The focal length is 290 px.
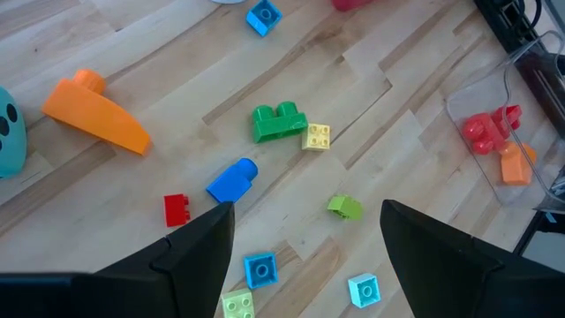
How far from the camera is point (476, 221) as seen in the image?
474 mm

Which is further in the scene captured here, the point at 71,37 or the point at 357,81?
the point at 357,81

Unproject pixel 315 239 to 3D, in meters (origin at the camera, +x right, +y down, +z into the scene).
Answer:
(0.040, 0.102, 0.373)

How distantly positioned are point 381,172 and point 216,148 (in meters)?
0.239

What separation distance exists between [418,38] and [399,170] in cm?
22.9

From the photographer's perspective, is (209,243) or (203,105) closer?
(209,243)

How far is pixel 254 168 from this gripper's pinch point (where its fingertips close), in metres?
0.225

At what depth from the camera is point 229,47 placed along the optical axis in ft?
1.191

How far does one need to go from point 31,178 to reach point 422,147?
501 mm

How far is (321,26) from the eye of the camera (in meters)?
0.413

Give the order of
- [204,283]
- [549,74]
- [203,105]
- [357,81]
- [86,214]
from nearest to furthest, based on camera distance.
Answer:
[204,283] → [86,214] → [203,105] → [357,81] → [549,74]

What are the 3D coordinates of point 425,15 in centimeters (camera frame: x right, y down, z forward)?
(24.1, -25.1, 48.7)

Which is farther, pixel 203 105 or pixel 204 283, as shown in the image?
pixel 203 105

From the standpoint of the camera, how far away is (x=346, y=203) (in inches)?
14.16

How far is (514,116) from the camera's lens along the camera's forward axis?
19.04 inches

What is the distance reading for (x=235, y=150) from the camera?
1.150ft

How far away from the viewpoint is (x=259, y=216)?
1.154ft

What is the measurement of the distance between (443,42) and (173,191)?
0.501 meters

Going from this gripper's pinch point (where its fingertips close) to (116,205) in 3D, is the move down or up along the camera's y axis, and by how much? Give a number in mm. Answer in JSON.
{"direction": "down", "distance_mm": 27}

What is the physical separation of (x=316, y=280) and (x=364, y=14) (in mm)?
397

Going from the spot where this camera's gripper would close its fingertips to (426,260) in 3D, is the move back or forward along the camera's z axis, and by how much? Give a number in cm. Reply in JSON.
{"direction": "back", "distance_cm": 3.2}

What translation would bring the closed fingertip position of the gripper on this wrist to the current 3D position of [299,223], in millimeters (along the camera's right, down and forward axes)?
(9, 60, 259)

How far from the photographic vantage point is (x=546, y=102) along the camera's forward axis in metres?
0.561

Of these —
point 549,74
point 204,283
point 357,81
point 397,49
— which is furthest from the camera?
point 549,74

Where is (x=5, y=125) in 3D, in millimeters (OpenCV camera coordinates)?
(-244, -31, 248)

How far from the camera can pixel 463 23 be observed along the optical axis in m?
0.518

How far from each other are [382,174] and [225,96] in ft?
0.814
